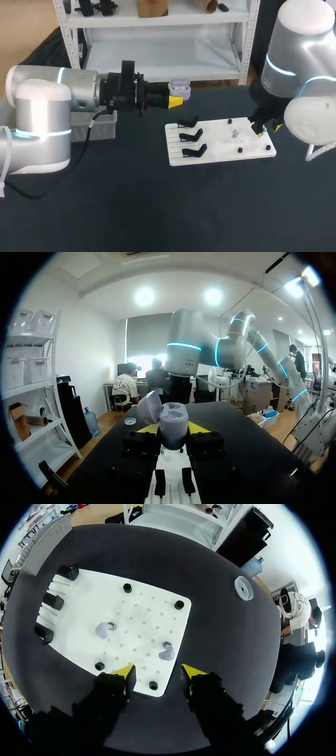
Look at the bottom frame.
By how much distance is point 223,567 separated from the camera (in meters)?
0.205

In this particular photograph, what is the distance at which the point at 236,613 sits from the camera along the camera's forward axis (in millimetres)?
189

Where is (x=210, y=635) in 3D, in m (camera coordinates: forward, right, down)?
(0.173, 0.082, 0.016)

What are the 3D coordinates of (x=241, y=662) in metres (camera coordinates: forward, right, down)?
(0.176, 0.165, 0.074)

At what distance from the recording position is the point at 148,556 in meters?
0.181

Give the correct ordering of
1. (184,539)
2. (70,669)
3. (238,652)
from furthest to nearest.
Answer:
(184,539) > (238,652) > (70,669)

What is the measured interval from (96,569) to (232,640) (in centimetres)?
29.0

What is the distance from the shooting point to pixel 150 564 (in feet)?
0.584

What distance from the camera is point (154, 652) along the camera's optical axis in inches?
5.94

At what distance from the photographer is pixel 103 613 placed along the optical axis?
0.487 feet

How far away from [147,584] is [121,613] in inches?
2.33

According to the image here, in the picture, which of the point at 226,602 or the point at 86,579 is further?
the point at 226,602

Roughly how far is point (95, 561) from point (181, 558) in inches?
6.78

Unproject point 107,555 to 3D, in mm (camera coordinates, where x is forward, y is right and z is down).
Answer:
(170, -109, -144)

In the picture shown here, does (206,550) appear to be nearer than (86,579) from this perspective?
No

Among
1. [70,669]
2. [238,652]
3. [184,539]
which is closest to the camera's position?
[70,669]

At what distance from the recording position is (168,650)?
0.124 meters

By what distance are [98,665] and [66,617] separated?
0.102m

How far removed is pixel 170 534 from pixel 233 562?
1.375 m

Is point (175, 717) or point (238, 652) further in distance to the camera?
point (238, 652)

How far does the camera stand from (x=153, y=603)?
16.1cm

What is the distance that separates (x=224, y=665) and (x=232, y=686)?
0.058m

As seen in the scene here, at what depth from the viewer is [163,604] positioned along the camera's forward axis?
16.3cm
